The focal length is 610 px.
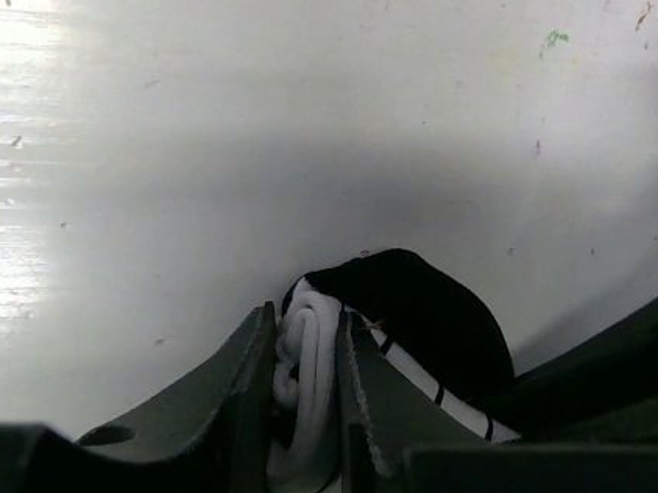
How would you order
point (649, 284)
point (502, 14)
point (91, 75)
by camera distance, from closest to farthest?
point (91, 75) < point (502, 14) < point (649, 284)

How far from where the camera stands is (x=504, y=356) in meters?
0.17

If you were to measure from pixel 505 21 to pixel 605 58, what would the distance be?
3.5cm

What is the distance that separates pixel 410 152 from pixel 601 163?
0.205 feet

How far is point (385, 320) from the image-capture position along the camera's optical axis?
15.9cm

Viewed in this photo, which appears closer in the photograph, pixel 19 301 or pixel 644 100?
pixel 19 301

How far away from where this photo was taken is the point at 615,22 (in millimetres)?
172

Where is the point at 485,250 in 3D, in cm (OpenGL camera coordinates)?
(4.4, -0.1, -17.2)

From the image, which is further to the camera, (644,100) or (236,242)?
(644,100)

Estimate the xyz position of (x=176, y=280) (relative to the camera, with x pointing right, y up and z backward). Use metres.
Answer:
(-0.036, -0.008, -0.146)

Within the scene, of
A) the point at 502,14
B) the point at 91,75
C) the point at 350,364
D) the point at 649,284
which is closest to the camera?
the point at 350,364

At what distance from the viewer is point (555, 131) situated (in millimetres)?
172

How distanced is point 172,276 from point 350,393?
2.61 inches

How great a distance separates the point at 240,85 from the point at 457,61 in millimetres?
57

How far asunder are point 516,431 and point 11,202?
136 mm

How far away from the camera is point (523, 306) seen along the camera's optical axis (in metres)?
0.18

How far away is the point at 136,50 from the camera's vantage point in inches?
5.27

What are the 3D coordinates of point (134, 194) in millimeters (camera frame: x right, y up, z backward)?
(-44, 12, -139)

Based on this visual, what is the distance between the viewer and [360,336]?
0.12 meters

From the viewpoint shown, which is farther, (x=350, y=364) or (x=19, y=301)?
(x=19, y=301)

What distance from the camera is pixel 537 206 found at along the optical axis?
175mm

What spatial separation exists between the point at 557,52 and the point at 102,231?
128 mm

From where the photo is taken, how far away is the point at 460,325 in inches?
6.51
